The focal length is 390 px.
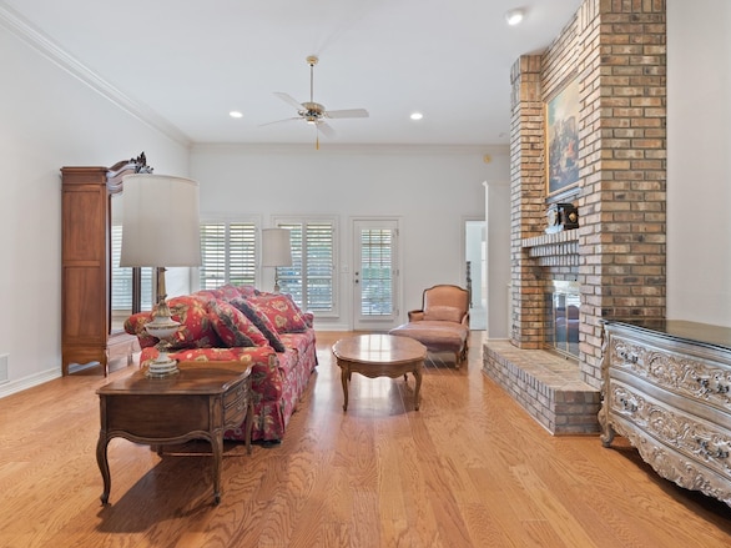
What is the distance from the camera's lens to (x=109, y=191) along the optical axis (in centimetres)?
409

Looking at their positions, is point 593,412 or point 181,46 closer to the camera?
point 593,412

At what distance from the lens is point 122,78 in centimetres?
455

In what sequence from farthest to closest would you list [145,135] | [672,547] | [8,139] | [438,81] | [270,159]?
[270,159], [145,135], [438,81], [8,139], [672,547]

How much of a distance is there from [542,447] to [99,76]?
18.9 feet

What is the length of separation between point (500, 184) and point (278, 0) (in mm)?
3421

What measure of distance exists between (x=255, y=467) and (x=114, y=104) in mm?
4973

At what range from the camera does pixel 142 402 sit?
183 cm

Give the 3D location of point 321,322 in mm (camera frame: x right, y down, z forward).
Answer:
(-793, 874, 7011)

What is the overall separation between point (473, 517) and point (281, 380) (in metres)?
1.37

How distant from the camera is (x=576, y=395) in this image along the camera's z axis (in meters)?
2.63

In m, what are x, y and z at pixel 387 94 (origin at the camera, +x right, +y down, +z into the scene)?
(0.28, -2.30, 4.93)

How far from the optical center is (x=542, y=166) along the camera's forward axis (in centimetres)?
388

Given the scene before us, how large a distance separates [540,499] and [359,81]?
14.5ft

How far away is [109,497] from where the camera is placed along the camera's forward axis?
6.36 feet

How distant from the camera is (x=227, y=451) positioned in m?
2.45

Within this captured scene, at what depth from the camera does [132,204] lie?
1834 millimetres

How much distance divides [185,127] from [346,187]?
2.77m

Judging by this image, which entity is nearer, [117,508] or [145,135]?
[117,508]

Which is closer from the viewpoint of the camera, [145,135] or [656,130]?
[656,130]

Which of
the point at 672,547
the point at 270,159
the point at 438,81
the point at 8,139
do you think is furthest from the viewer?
the point at 270,159

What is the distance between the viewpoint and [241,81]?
4.58 meters

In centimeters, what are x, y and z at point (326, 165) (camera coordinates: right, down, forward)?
(-70, -196, 698)
